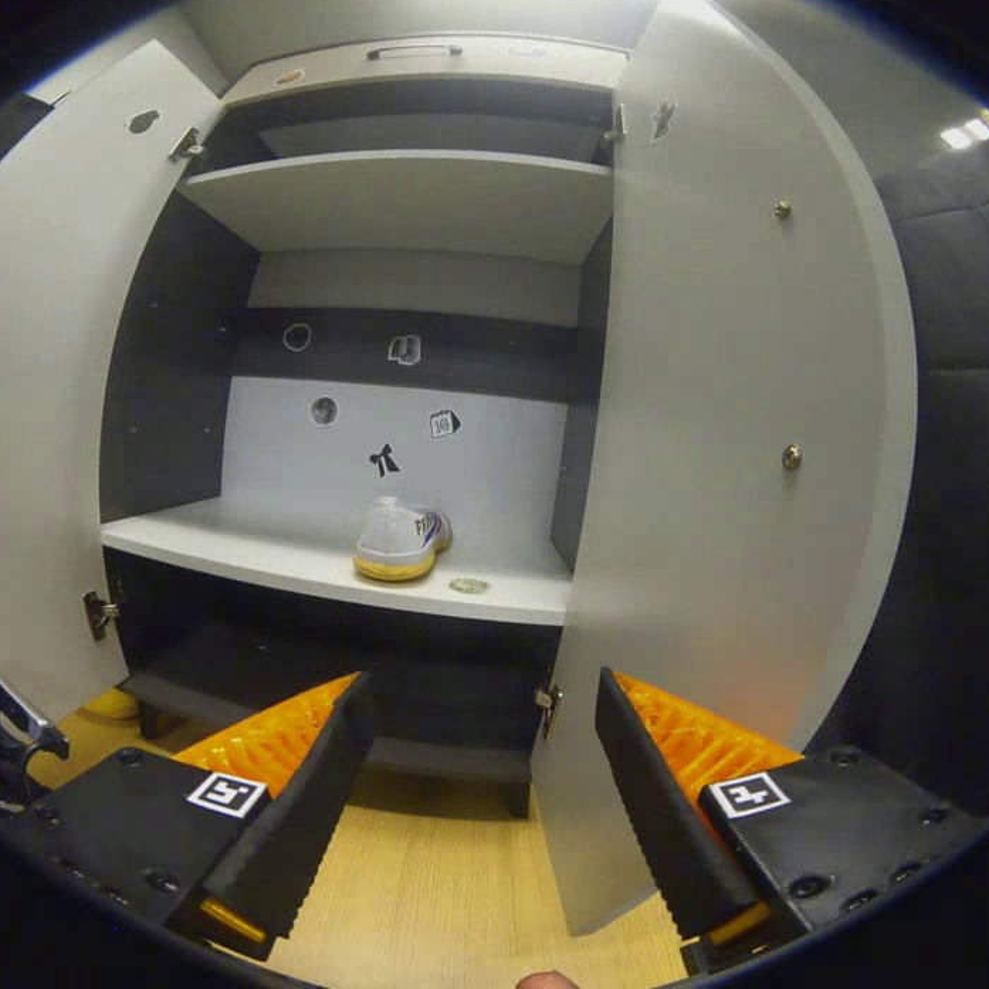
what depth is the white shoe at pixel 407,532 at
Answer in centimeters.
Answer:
35.5 centimeters.
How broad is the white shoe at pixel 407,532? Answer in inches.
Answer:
2.5 inches.
